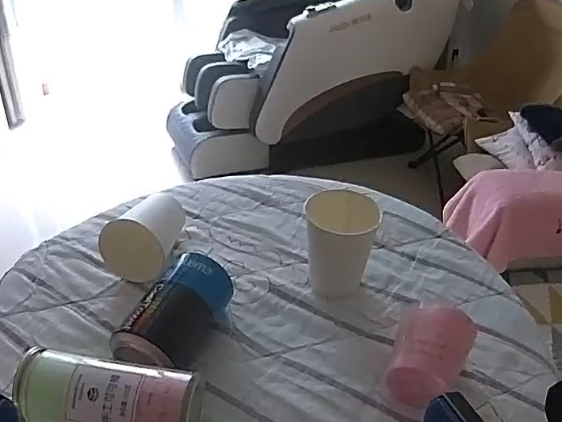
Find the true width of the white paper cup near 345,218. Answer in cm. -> 5.9 cm.
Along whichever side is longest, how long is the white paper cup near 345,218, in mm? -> 103 mm.
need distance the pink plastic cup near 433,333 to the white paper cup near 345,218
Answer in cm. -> 15.4 cm.
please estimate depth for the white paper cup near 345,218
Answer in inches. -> 18.1 in.
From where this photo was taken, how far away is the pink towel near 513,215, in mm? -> 861 mm.
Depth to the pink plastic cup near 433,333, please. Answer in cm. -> 34.8 cm.
